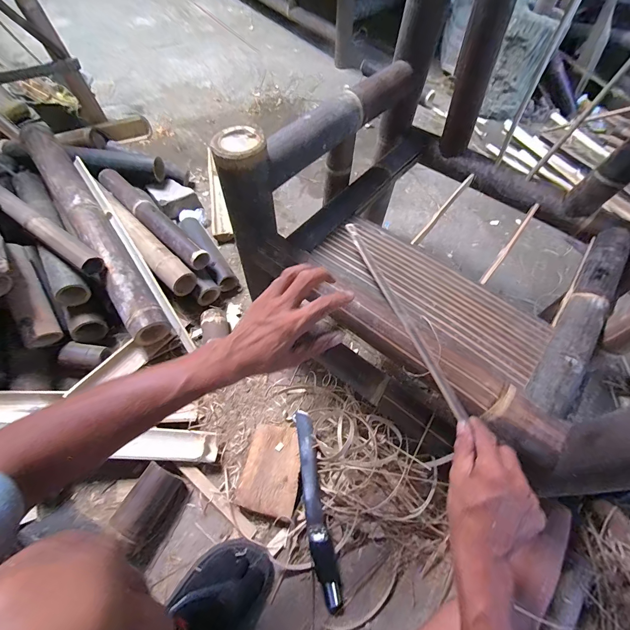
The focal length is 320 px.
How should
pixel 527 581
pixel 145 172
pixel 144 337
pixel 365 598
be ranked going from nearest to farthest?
pixel 527 581 < pixel 365 598 < pixel 144 337 < pixel 145 172

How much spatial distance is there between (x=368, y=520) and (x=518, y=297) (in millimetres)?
730

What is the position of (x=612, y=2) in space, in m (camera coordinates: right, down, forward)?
(1.098, -1.155, 1.186)

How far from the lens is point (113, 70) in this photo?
1.465m

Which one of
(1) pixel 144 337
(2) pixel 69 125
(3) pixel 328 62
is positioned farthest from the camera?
(3) pixel 328 62

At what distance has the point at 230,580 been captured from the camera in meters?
0.552

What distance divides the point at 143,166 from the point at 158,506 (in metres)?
0.935

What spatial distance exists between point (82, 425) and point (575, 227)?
844mm

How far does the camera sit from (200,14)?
1907 millimetres

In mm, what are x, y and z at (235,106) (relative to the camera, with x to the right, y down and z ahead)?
(-351, -927, 1424)

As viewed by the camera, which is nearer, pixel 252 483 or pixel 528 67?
pixel 252 483

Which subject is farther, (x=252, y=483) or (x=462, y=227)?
(x=462, y=227)

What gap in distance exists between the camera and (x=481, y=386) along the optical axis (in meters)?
0.425

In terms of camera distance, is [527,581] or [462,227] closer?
[527,581]

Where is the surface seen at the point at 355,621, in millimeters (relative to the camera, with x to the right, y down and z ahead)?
(70, 528, 552)

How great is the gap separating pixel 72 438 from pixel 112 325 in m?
0.569

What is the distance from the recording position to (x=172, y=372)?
0.355 meters

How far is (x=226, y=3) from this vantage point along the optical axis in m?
1.992

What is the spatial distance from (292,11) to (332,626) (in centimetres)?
237.6

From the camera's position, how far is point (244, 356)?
36.4cm

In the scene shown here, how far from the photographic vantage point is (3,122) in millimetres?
1122

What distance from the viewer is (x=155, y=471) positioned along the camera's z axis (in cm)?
60.6

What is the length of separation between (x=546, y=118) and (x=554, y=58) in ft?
0.679
